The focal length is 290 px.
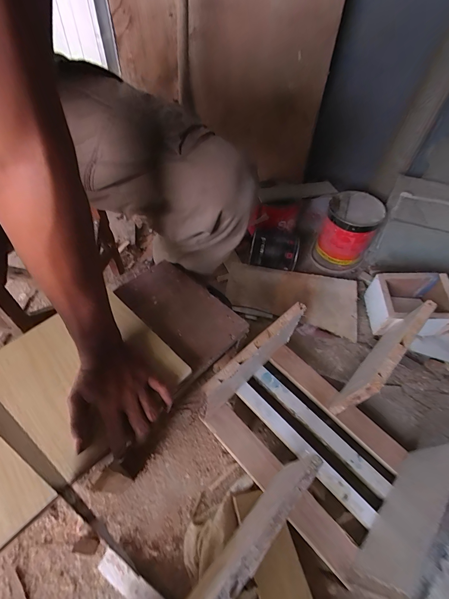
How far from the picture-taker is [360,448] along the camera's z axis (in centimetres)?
56.2

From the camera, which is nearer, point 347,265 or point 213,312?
point 213,312

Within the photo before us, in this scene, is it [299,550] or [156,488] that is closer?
[299,550]

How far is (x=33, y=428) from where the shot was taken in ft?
1.17

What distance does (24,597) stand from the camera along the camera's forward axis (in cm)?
43.2

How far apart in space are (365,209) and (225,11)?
58.7 cm

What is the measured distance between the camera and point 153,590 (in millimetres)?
431

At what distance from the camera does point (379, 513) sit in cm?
49.5

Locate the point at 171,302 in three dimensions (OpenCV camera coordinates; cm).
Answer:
(-9.4, 0.5, 51.2)

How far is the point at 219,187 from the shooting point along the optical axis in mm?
320

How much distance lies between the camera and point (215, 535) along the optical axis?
0.46 metres

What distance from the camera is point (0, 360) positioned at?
40.9 centimetres

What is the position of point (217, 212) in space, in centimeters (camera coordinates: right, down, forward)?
(-0.8, -10.0, 33.4)

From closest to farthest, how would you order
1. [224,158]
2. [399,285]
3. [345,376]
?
1. [224,158]
2. [345,376]
3. [399,285]

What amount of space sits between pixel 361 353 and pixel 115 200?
625 millimetres

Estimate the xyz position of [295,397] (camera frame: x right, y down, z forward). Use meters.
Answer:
(0.145, 0.200, 0.596)

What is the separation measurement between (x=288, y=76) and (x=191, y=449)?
2.894 feet

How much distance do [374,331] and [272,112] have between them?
632mm

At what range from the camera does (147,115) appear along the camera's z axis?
318mm

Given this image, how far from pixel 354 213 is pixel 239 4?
55.7 centimetres

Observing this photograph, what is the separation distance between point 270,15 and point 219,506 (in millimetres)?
1025

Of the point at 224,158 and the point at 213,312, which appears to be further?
the point at 213,312

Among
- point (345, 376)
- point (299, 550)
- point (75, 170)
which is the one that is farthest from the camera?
point (345, 376)
